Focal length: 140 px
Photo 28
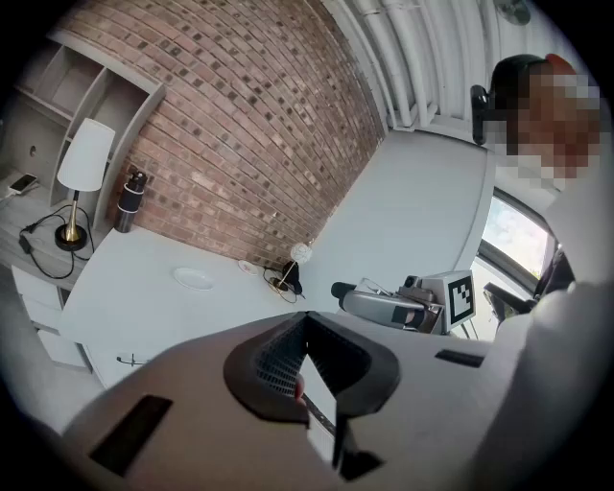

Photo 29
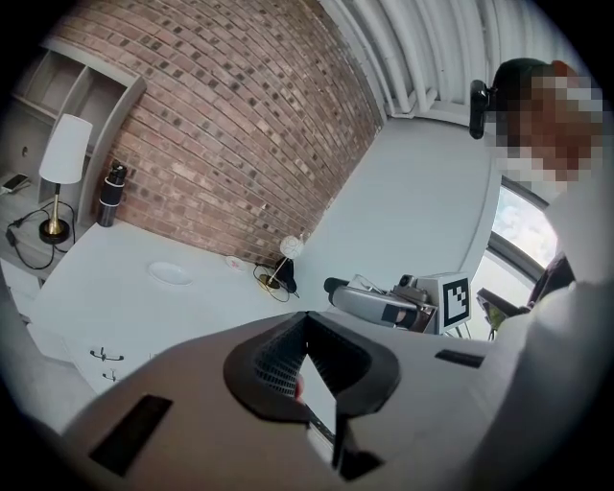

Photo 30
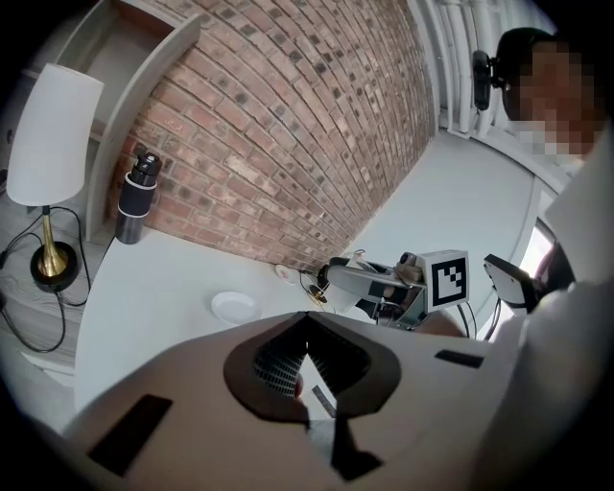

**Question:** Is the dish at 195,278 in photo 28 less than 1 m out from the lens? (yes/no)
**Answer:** yes

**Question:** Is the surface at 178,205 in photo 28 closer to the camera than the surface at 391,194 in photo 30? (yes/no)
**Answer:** yes

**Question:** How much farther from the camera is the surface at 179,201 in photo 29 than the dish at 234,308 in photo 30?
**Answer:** 0.158 m

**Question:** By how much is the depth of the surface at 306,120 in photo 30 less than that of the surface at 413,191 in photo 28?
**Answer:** 0.584 m

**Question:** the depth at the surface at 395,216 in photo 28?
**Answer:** approx. 1.057 m

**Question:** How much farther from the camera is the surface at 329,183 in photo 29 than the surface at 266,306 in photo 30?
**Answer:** 0.603 m

